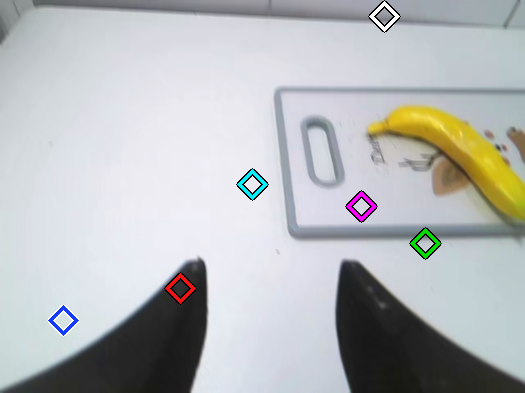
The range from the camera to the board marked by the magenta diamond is 416mm.
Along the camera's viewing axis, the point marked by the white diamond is 662mm out.
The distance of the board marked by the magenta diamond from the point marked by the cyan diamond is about 117mm.
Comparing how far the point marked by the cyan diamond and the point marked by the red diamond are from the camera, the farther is the point marked by the cyan diamond.
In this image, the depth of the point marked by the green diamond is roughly 399mm.
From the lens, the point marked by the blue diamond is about 335mm away.
